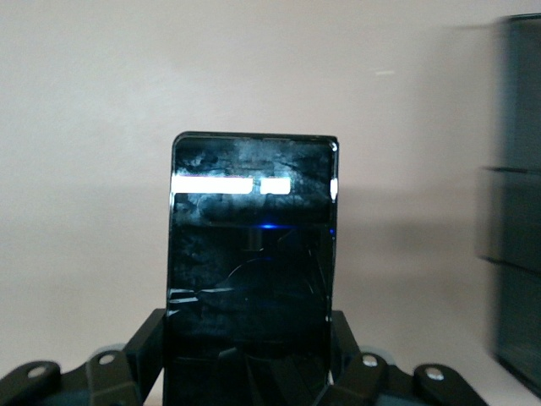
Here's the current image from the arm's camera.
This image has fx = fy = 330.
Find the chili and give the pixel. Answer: I'd need a view that shows the chili, and this one doesn't.
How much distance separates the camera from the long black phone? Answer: 13.7 centimetres or so.
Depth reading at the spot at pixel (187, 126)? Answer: 29.7 centimetres, roughly.
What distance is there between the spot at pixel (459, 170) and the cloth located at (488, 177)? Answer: I can't find the cloth in this picture.
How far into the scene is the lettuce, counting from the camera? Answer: I can't spot any lettuce.
